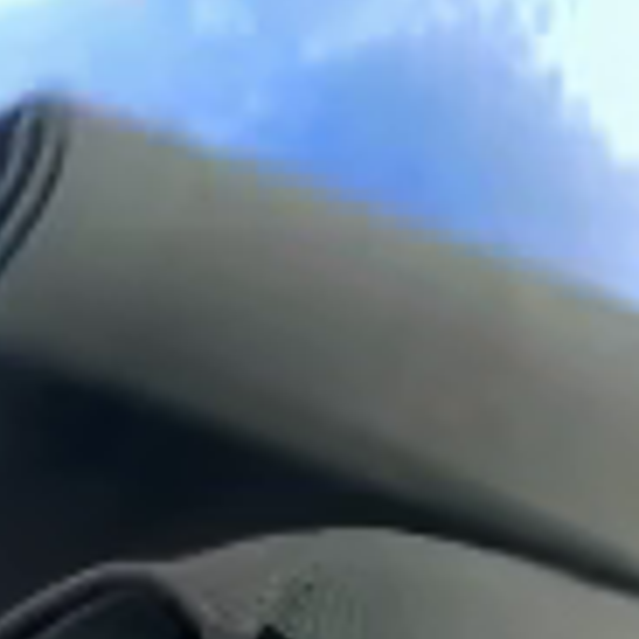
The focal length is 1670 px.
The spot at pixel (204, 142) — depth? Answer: 28.1 centimeters from the camera.
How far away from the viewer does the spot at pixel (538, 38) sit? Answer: That's 31.6 centimeters.
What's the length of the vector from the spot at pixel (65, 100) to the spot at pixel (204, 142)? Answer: Straight line: 2.7 centimeters.
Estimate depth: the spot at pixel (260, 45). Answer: Roughly 28.3 centimeters.
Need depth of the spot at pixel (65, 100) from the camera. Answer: Depth: 26.5 centimeters.
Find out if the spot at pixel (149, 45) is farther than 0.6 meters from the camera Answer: no
